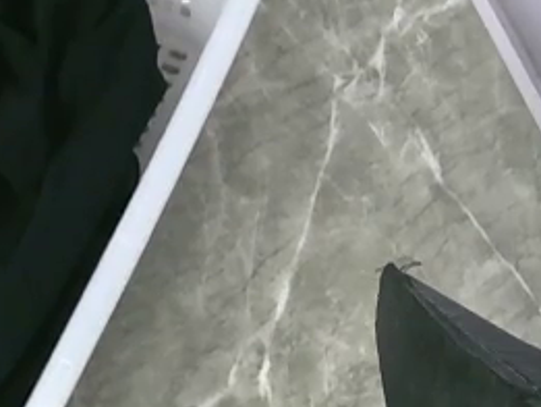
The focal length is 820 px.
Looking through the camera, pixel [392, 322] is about 14 centimetres away.
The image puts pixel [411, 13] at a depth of 47 centimetres.
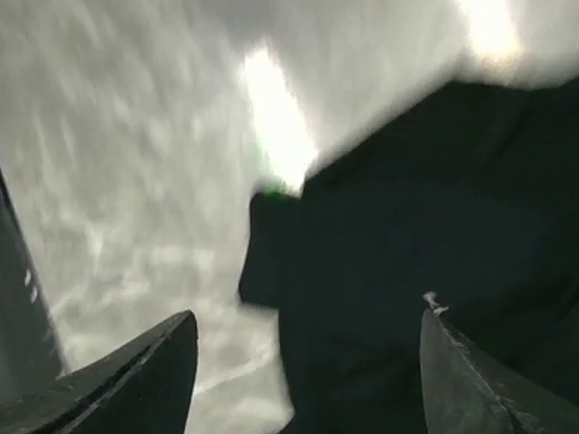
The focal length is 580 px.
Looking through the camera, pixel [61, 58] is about 36 centimetres away.
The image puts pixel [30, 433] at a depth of 7 centimetres.
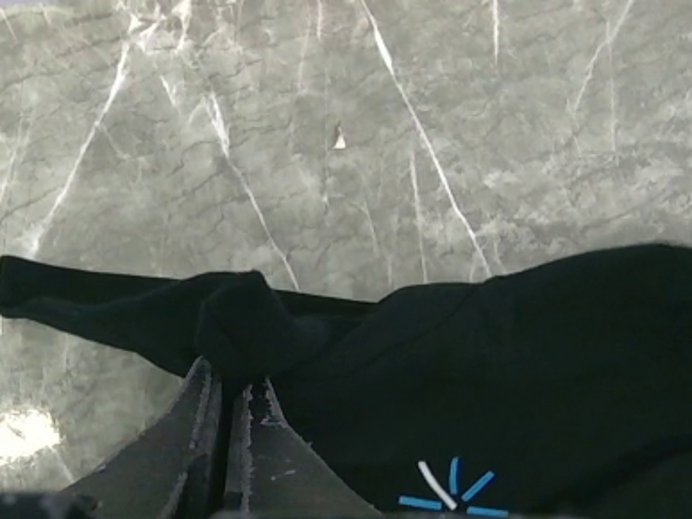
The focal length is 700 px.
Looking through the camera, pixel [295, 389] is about 31 centimetres away.
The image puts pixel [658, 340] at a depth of 38 centimetres.
